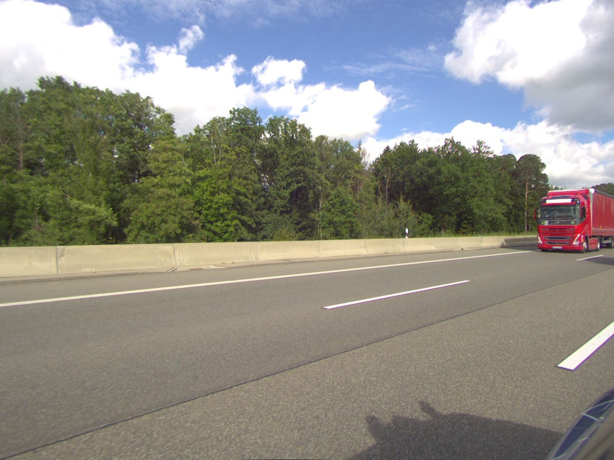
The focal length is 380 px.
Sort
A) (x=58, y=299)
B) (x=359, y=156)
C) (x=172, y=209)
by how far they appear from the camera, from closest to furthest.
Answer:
(x=58, y=299) < (x=172, y=209) < (x=359, y=156)

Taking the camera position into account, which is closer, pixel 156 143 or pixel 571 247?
pixel 571 247

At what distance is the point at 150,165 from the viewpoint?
156ft

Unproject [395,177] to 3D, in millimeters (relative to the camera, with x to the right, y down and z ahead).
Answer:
(17594, -10118, 76599)

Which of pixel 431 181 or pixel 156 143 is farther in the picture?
pixel 431 181

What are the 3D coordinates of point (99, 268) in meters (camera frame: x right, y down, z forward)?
(-6.22, 1.10, 11.09)

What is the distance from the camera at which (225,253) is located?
46.6ft

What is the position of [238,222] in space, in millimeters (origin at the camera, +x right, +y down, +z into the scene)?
(-8633, -917, 47763)

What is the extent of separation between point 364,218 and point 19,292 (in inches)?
2288

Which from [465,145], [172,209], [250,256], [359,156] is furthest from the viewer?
[359,156]

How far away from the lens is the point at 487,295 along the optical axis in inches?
335

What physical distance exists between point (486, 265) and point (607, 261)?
22.8 ft

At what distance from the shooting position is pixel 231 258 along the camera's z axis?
46.9 ft

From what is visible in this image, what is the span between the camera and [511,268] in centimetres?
1429

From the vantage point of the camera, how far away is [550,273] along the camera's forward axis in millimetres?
12612

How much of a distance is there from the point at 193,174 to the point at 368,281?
150 feet

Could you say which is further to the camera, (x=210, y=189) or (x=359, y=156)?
(x=359, y=156)

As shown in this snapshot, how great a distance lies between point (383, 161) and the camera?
8035cm

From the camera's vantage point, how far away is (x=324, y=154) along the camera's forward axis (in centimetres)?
7268

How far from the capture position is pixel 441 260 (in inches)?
674

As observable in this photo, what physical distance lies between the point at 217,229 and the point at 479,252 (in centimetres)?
3134

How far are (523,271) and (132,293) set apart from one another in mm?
12284

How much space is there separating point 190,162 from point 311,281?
1775 inches
